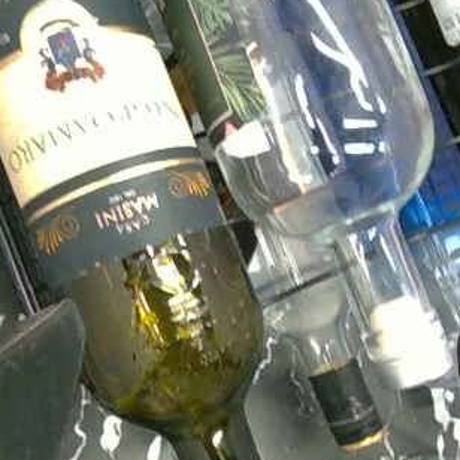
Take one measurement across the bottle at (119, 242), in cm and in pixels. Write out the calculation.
Actual span ≈ 6.8 cm
Endpoints: (42, 273), (218, 205)
Span in the image = √((218 - 42)² + (273 - 205)²) = 189 px
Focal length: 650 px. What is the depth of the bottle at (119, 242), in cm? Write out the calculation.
Depth = focal length × actual span / span in the image = 650 × 6.8 / 189 = 23.4 cm
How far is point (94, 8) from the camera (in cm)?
23.2
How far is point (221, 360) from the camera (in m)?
0.239
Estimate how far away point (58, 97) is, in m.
0.223
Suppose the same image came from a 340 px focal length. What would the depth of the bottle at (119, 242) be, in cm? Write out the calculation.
Depth = focal length × actual span / span in the image = 340 × 6.8 / 189 = 12.2 cm
